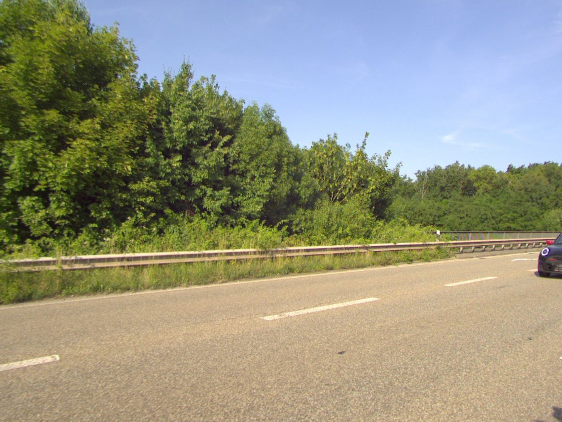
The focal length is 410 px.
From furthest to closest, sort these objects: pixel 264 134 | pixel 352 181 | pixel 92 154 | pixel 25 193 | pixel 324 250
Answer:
1. pixel 352 181
2. pixel 264 134
3. pixel 324 250
4. pixel 25 193
5. pixel 92 154

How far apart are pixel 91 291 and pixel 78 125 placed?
470 centimetres

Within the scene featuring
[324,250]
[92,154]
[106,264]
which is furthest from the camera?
[324,250]

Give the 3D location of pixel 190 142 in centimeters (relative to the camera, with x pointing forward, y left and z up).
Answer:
(1461, 325, 234)

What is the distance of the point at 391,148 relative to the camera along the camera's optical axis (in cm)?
2380

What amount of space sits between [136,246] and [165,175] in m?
3.20

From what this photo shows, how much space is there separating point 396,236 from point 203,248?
1006 cm

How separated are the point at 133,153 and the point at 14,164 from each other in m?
4.02

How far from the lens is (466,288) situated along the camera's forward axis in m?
9.72

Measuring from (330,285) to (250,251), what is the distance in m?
2.94

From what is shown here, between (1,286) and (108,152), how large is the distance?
17.1 ft

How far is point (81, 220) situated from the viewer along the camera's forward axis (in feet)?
39.6

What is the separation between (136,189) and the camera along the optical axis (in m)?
11.6

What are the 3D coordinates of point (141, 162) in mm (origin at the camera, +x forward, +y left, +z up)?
(12639, 4307, 1436)

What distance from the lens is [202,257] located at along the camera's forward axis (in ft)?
35.6

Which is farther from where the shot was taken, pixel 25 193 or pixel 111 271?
pixel 25 193

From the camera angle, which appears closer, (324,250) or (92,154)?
(92,154)

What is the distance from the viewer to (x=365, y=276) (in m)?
11.7

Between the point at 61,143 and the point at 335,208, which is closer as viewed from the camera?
the point at 61,143

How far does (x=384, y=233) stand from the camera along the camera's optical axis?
1729 cm

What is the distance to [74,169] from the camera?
10.3 metres

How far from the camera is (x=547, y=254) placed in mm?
12414

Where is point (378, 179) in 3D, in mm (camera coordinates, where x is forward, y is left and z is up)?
(22589, -5270, 1612)
